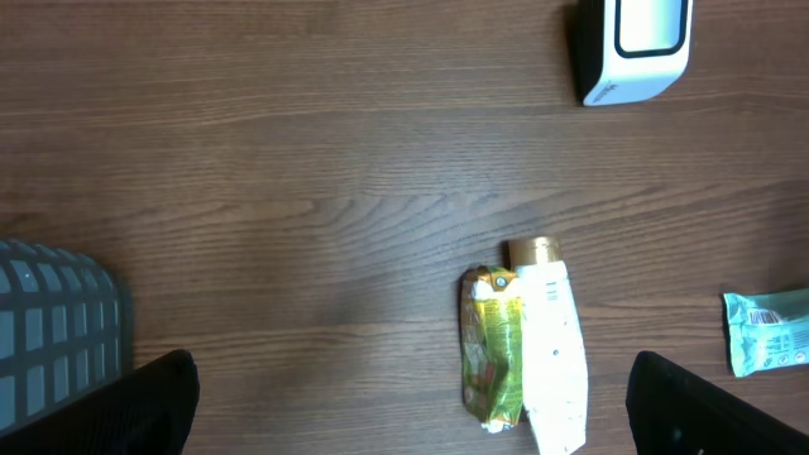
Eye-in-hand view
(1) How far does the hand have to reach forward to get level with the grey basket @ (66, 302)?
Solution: About 159 millimetres, forward only.
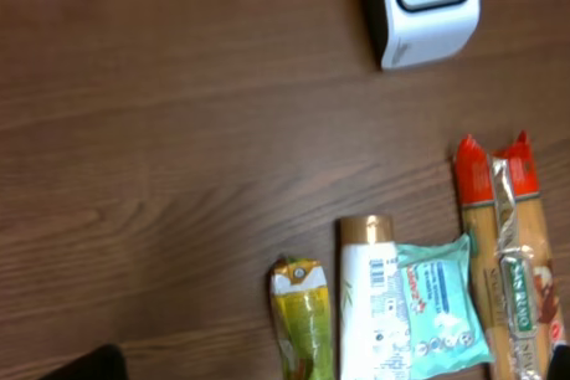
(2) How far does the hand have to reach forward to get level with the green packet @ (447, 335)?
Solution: About 226 millimetres, forward only.
